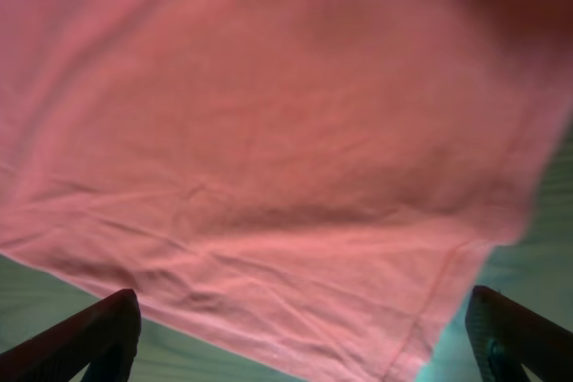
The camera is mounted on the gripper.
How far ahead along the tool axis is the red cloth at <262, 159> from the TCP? The red cloth at <262, 159>: 119 mm.
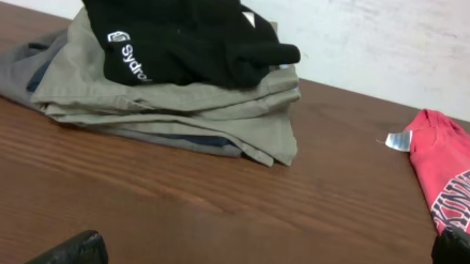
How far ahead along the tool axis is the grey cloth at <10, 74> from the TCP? The grey cloth at <10, 74>: 286 mm.
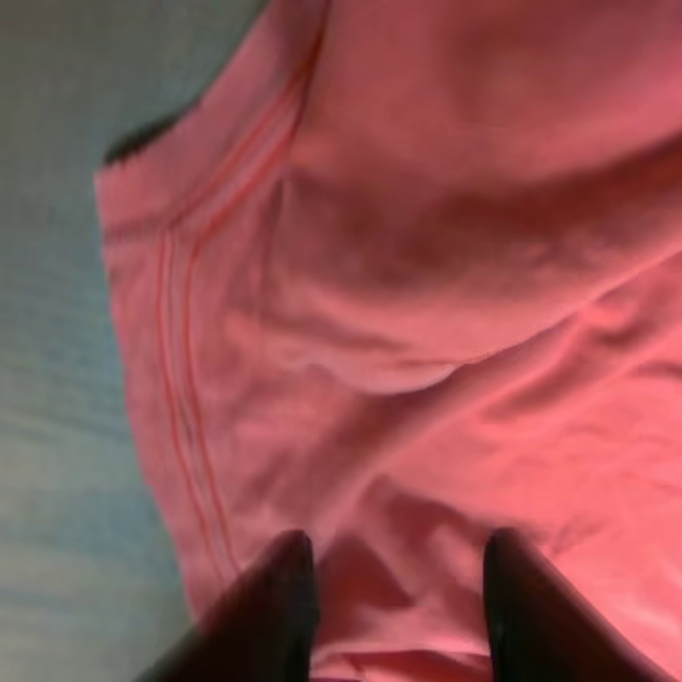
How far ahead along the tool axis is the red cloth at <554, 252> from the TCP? The red cloth at <554, 252>: 89 mm.
